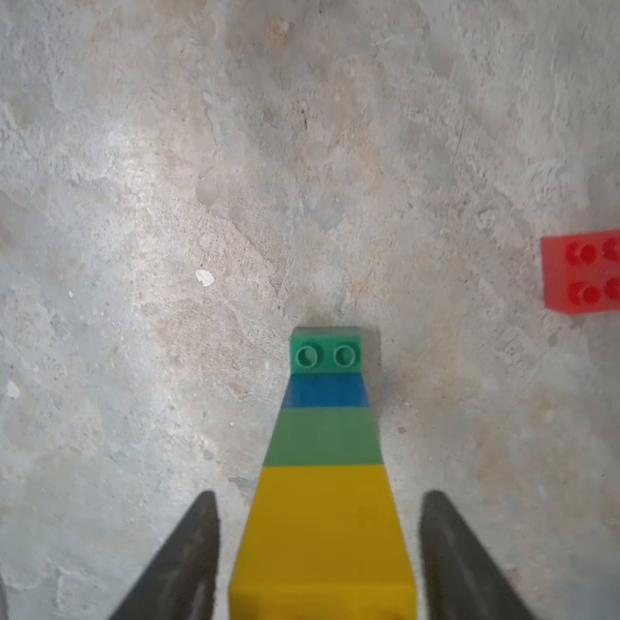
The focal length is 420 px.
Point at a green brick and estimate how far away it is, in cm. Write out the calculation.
Pixel: (332, 347)
Endpoints: (290, 350), (361, 350)
Apparent size = 361 - 290 = 71 px
True size ≈ 3.1 cm
Distance from the camera = focal length · true size / apparent size = 420 · 3.1 / 71 = 18.3 cm
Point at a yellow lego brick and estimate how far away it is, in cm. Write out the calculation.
Pixel: (323, 559)
Endpoints: (241, 544), (404, 544)
Apparent size = 404 - 241 = 163 px
True size ≈ 3.1 cm
Distance from the camera = focal length · true size / apparent size = 420 · 3.1 / 163 = 8.0 cm
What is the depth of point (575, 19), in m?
0.192
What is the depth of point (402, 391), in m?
0.204
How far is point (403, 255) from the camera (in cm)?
20.0
